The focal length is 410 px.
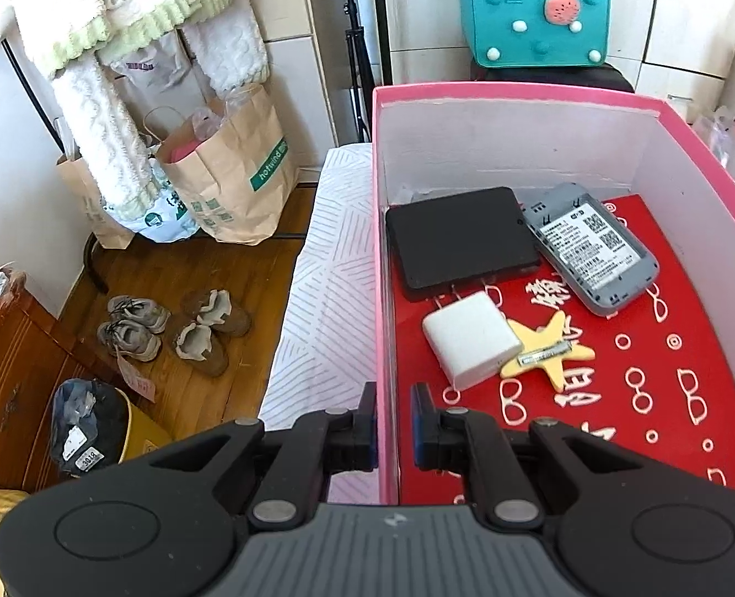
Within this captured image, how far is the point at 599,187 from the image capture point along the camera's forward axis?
0.27 meters

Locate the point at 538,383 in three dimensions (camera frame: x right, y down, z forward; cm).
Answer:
(9.2, 4.6, 20.5)

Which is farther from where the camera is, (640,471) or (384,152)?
(384,152)

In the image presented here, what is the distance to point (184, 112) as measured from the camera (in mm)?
1097

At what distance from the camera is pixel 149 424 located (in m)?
0.72

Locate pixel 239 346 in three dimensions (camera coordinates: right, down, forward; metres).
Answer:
(-0.337, 0.125, 1.037)

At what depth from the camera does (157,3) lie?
488 millimetres

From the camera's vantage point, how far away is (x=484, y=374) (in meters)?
0.21

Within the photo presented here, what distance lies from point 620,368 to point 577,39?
75.7 cm

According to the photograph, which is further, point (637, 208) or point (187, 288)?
point (187, 288)

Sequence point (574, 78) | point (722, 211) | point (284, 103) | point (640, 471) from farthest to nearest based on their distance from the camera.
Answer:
1. point (284, 103)
2. point (574, 78)
3. point (722, 211)
4. point (640, 471)

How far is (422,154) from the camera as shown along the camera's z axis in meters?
0.27

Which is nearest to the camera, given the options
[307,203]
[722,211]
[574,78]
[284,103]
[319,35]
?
[722,211]

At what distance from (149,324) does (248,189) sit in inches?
19.47

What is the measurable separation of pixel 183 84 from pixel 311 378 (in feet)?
3.80

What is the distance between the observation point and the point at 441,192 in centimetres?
29.0

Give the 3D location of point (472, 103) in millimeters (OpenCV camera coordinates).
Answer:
(65, -124, 234)

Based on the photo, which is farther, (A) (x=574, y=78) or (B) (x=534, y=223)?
(A) (x=574, y=78)

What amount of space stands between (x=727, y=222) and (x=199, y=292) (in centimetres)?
116.8

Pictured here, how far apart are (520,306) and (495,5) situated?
658 mm

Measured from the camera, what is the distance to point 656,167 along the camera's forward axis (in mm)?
228

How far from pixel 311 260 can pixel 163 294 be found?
1.07 metres

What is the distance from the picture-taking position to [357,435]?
10.2cm
